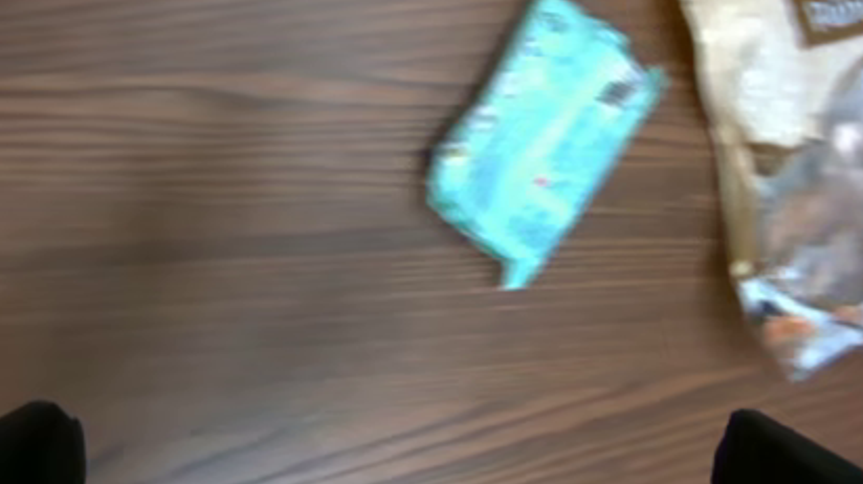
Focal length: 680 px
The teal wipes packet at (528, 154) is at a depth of 30.2 centimetres.
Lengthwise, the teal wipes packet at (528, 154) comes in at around 11.7 centimetres.
